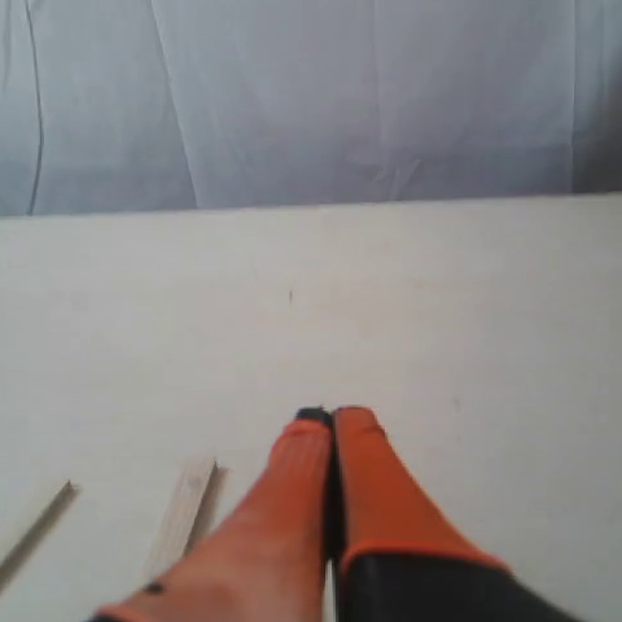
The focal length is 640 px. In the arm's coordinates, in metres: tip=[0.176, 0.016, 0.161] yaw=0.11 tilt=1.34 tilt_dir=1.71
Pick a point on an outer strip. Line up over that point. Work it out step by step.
Outer strip: pixel (4, 547)
Where the gripper would land: below the image
Gap right in the image: about -0.191 m
Gap up in the image: about 0.121 m
Image right, in the arm's axes = (cos(yaw), sin(yaw)) = (cos(0.11), sin(0.11)) = (0.994, 0.110)
Image up, in the arm's axes = (-sin(yaw), cos(yaw)) = (-0.110, 0.994)
Move = gap right * image right + gap up * image up = -0.191 * (0.994, 0.110) + 0.121 * (-0.110, 0.994) = (-0.203, 0.099) m
Target = tip + move = (0.176, 0.016) + (-0.203, 0.099) = (-0.027, 0.115) m
Distance to move = sqrt((-0.203)^2 + 0.099^2) = 0.226 m
Lined up before moving (within 0.02 m)? 0.226 >= 0.02, so no
